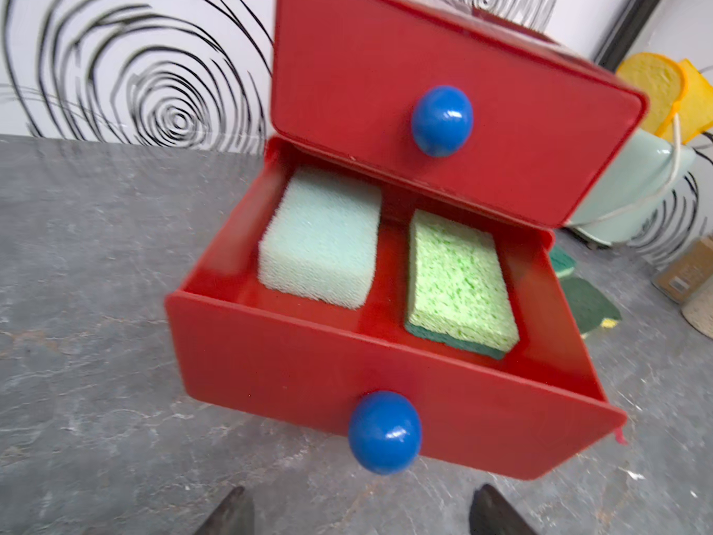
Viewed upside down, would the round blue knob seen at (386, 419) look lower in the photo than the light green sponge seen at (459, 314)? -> no
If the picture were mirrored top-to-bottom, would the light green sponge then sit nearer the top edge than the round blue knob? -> no
